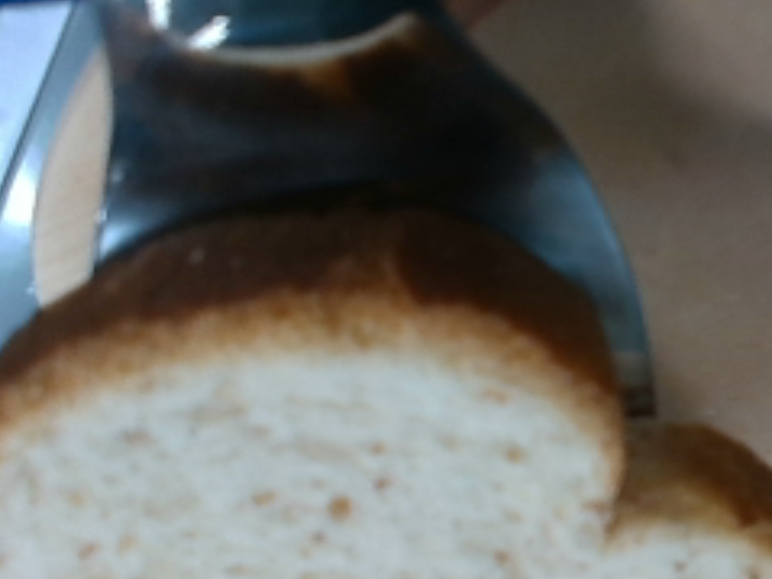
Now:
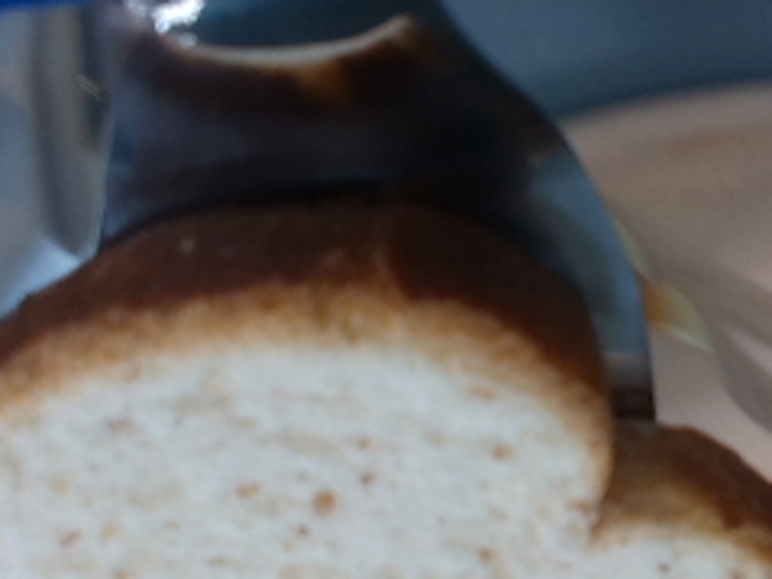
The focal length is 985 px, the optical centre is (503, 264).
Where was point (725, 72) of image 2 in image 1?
out of view
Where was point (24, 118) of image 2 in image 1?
out of view
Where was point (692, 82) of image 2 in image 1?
out of view
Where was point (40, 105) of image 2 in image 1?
out of view
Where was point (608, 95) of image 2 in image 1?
out of view
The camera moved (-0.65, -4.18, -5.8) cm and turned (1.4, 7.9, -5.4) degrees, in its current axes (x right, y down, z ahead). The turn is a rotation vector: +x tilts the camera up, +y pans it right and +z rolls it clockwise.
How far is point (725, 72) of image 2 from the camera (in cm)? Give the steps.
Match in image 1: out of view, so can't triangulate
Depth ~ 18.1 cm
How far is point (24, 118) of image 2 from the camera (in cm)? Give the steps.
Match in image 1: out of view, so can't triangulate
Depth ~ 21.6 cm
